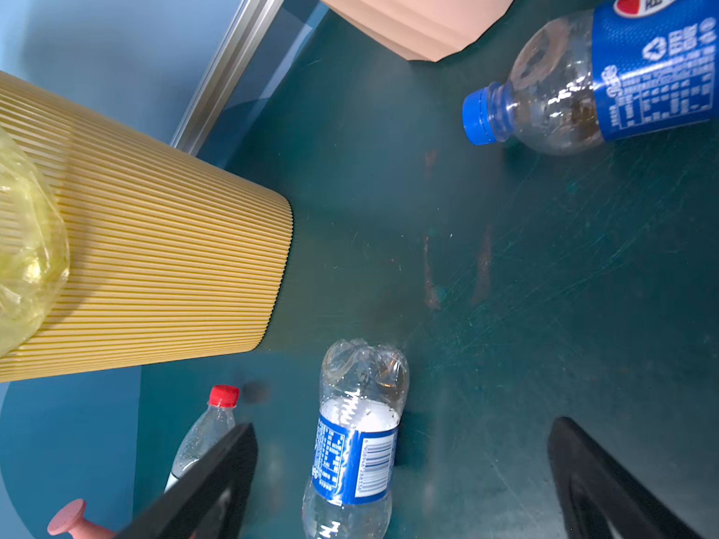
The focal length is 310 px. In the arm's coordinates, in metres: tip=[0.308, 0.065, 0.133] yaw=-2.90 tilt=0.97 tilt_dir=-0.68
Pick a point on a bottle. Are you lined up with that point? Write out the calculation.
Bottle: pixel (347, 504)
Going straight down, the gripper lands at: (526, 390)
Offset right in the picture ≈ -0.101 m
Offset up in the picture ≈ -0.066 m
Picture right, in the arm's axes = (cos(yaw), sin(yaw)) = (cos(-2.90), sin(-2.90)) = (-0.971, -0.239)
Picture up, in the arm's axes = (-sin(yaw), cos(yaw)) = (0.239, -0.971)
Move = offset right × picture right + offset up × picture up = -0.101 × (-0.971, -0.239) + (-0.066) × (0.239, -0.971) = (0.082, 0.088) m
Goal = tip + move = (0.308, 0.065) + (0.082, 0.088) = (0.390, 0.153) m
Distance to move = √(0.082² + 0.088²) = 0.120 m
Lined up (within 0.02 m)? 0.120 ≥ 0.02, so no
